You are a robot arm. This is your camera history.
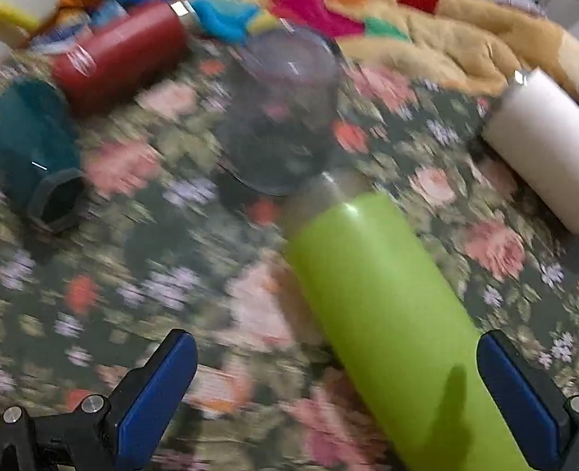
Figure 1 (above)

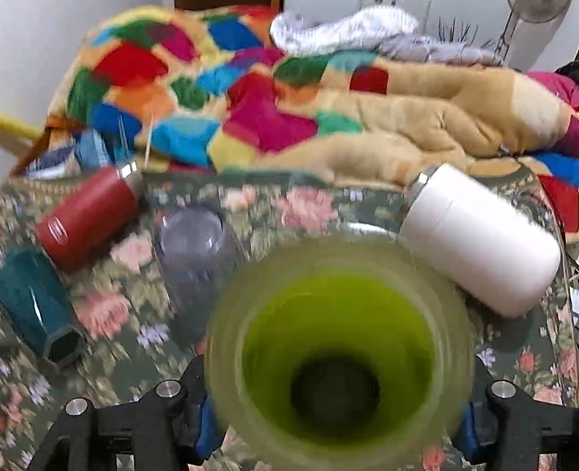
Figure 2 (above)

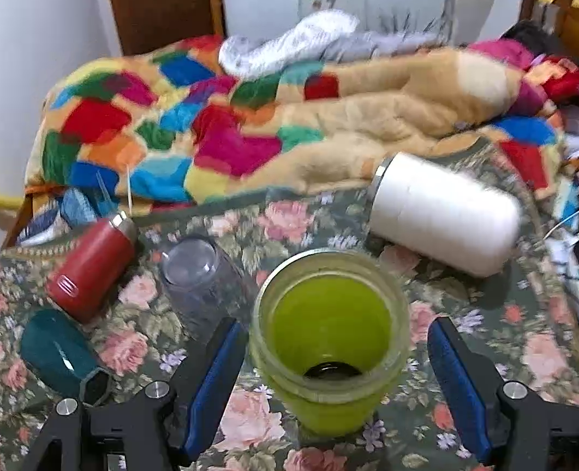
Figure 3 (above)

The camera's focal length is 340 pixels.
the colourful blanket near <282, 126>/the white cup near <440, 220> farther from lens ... colourful blanket
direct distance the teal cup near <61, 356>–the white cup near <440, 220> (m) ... 0.352
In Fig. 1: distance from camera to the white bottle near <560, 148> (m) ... 0.180
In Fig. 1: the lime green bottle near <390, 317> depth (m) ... 0.127
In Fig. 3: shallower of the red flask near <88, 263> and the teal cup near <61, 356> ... teal cup
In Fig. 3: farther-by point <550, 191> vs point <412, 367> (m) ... 0.270
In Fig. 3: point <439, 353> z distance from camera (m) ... 0.099
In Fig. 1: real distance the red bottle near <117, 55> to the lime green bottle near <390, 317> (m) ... 0.245
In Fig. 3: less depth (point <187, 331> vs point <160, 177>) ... point <187, 331>
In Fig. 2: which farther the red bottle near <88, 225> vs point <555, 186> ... point <555, 186>
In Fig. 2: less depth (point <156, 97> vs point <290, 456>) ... point <290, 456>
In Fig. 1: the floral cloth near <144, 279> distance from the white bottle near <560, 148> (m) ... 0.291
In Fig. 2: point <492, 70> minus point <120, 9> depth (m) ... -1.052
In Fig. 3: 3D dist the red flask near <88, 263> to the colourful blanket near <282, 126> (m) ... 0.462
